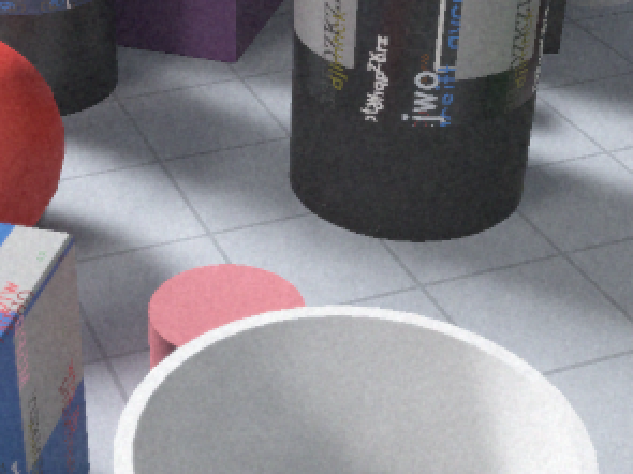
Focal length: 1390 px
Q1. If you measured straight from the surface at (438, 202) to the surface at (550, 119) with a ruler, what would you get? Report lengths in mm.
A1. 94

Q2. If you measured straight from the surface at (166, 43) to the surface at (3, 279) with a ruler, what would you get? Report lengths in mm.
A2. 260

Q3. If you measured straight from the surface at (325, 415) to the surface at (86, 209) with a ruler, what would you get? Report lengths in mm.
A3. 191

Q4. ok so the surface at (86, 209) and the surface at (3, 279), which one is further away from the camera in this shot
A4. surface at (86, 209)

Q5. depth of the surface at (166, 43)
Report lengths in mm.
A5. 529

Q6. what is distance of the surface at (550, 119) to the camera
Report lengths in mm.
A6. 497

